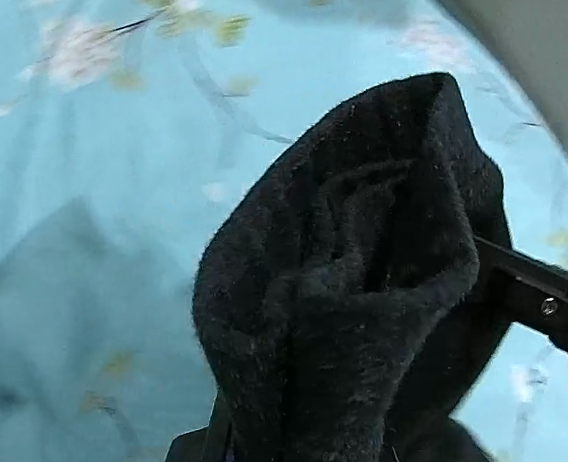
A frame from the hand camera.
> Check whether the distance from the camera to the spot at pixel x=1, y=431 is below 6.9 centimetres. Answer in JSON.
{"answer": false}
> From the camera, how far is the spot at pixel x=136, y=320? Report lengths in centimetres. Answer in JSON.
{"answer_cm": 20.7}
> Estimate depth: the spot at pixel x=24, y=203. Report lengths in centimetres. Answer in JSON.
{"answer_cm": 18.9}
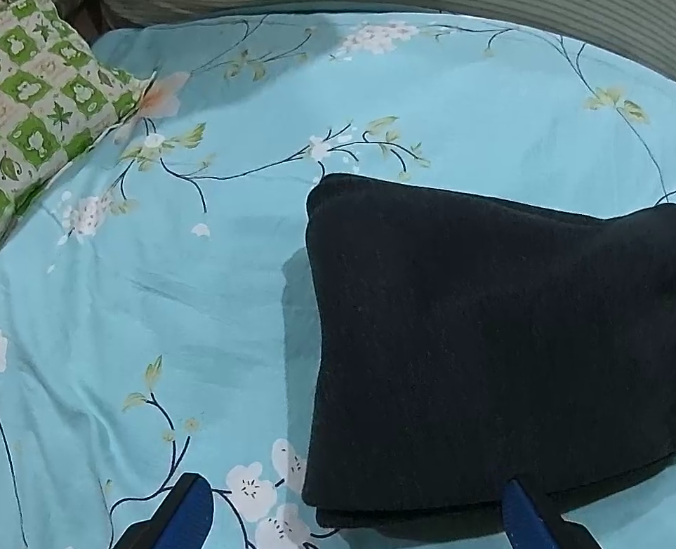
> Check whether the distance from the camera to the spot at pixel x=69, y=80 is below 60 centimetres. Answer in JSON.
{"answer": true}
> From the camera, how far is the spot at pixel x=584, y=159? Report lengths in centimetres. Answer in JSON.
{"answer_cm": 30.1}
> Estimate depth: the spot at pixel x=117, y=142. Report lengths in centimetres. Answer in JSON.
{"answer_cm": 35.3}
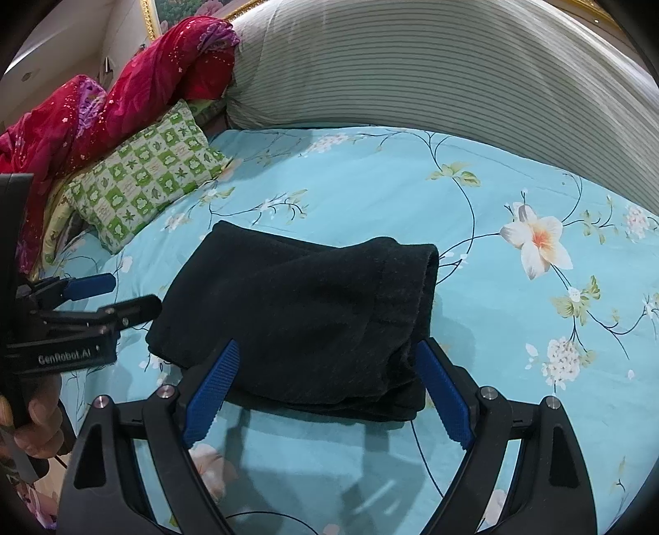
> Check whether the distance from the camera to the spot at pixel x=489, y=373 is below 30 centimetres. Answer in JSON.
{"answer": true}
> From the camera, how far is the spot at pixel x=447, y=406? Report lengths in centimetres. Answer in JSON.
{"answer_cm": 8.0}
> Estimate depth: the spot at pixel x=286, y=177. Report lengths in centimetres. Answer in JSON.
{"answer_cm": 40.1}
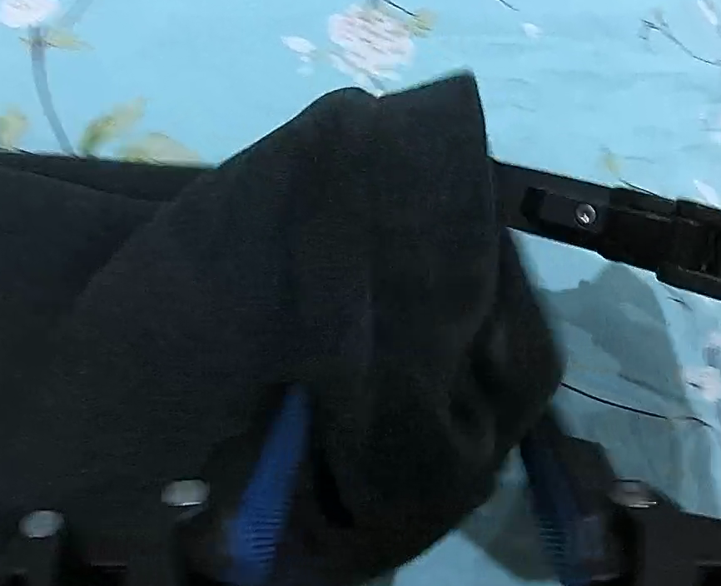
> Check whether the distance from the camera to the spot at pixel x=188, y=443 is below 29 centimetres. Answer in JSON.
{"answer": true}
> From the camera, how far is the spot at pixel x=709, y=33? Report lengths in centimetres. Answer in JSON.
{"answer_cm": 36.6}
> Estimate depth: the spot at pixel x=226, y=360. Report lengths in centimetres. Answer in JSON.
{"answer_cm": 13.8}
